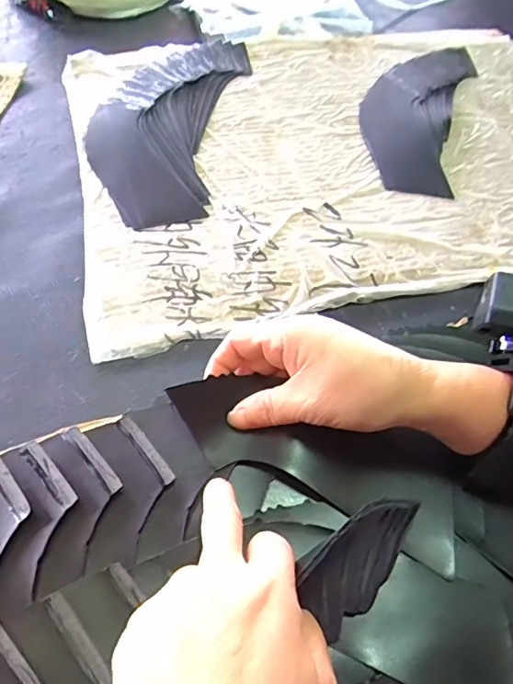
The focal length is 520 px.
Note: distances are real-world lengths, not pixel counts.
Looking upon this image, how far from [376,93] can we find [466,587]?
0.445m

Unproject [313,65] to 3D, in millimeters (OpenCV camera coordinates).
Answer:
(58, -281, 528)

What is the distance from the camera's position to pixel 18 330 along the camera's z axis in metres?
0.342

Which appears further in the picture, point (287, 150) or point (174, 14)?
point (174, 14)

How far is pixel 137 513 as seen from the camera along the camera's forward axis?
0.259 meters

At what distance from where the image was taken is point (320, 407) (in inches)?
9.95

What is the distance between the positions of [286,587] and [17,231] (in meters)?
0.330

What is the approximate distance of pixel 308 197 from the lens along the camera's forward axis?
0.430 m

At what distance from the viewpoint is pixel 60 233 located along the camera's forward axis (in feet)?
1.291

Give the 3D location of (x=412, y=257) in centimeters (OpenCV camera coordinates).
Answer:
(12.0, -6.5, 39.8)

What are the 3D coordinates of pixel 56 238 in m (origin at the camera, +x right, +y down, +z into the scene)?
(-0.150, -0.078, 0.389)

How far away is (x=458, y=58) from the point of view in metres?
0.563

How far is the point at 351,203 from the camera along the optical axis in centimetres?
43.3

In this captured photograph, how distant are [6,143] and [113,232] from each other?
155 mm

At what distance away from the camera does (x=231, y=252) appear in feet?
1.263

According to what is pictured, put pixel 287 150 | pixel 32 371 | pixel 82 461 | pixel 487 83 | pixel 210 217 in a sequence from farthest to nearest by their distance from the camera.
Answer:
pixel 487 83
pixel 287 150
pixel 210 217
pixel 32 371
pixel 82 461

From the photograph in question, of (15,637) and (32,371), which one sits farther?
(32,371)

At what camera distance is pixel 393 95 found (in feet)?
1.650

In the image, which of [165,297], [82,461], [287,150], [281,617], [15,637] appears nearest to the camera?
[281,617]

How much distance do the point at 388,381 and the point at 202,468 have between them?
10.9cm

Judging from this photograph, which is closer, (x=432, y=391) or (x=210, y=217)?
(x=432, y=391)

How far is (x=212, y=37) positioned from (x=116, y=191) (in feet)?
0.790

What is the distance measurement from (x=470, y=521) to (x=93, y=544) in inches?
7.36
